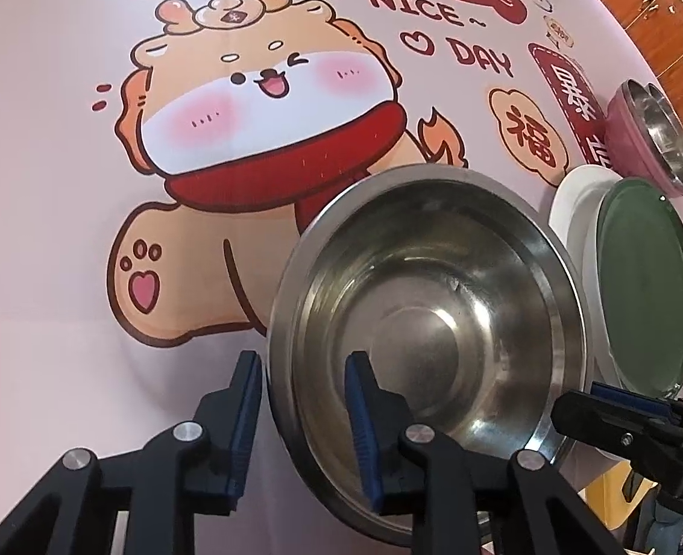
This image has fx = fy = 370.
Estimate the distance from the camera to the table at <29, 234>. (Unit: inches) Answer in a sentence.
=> The picture puts the table at <29, 234> at a depth of 5.4 inches.
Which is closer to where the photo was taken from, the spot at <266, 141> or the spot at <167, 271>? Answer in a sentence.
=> In the depth comparison of the spot at <266, 141> and the spot at <167, 271>, the closer one is the spot at <167, 271>.
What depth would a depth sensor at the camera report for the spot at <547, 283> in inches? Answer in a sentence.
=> Along the camera's viewing axis, the spot at <547, 283> is 6.4 inches out.
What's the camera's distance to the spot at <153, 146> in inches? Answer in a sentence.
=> Relative to the camera, the spot at <153, 146> sits at a depth of 6.5 inches.
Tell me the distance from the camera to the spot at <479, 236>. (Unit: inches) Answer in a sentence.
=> Seen from the camera, the spot at <479, 236> lies at a depth of 6.7 inches.
